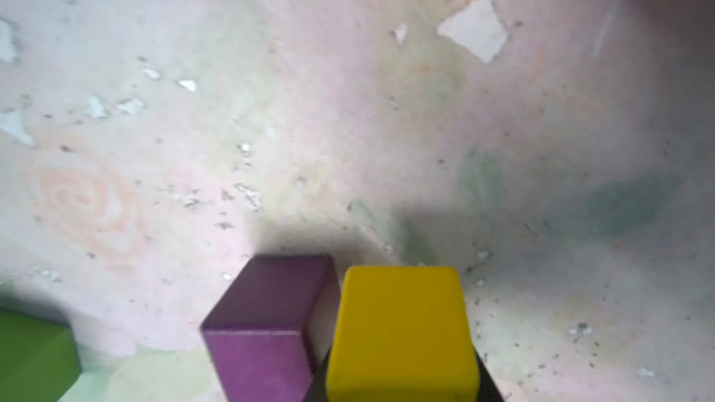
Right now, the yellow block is 4.1 centimetres from the gripper tips.
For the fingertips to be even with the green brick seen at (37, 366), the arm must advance 1.0 centimetres.
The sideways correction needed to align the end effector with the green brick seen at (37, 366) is 13.1 centimetres left.
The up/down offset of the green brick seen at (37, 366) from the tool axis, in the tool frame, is 2.7 centimetres down.
